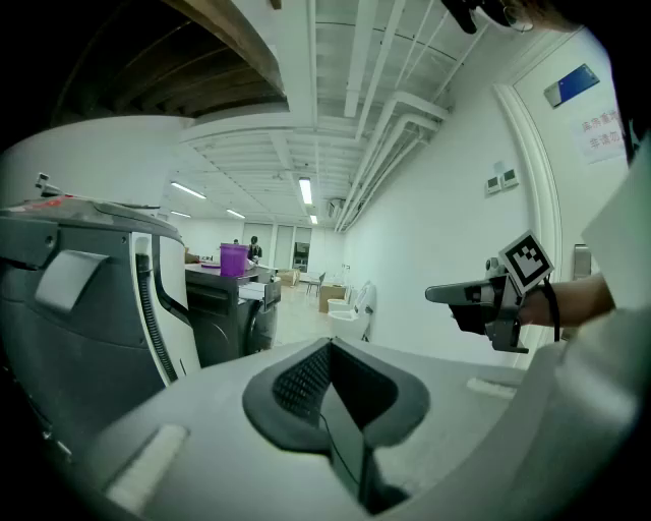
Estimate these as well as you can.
### From where this photo was taken, how far away is the washing machine @ (229,327)? Use feet.
2.2 feet.

### Pixel (270,339) is it farther from camera than pixel (433,322)? Write 1 for yes and 0 for no.
1

### Is pixel (445,248) in excess of 2.3 feet from the lens? Write 1 for yes and 0 for no.
1

### Distance from camera to pixel (305,299) minus distance to pixel (371,292): what is it? Use feet.
6.6 feet.

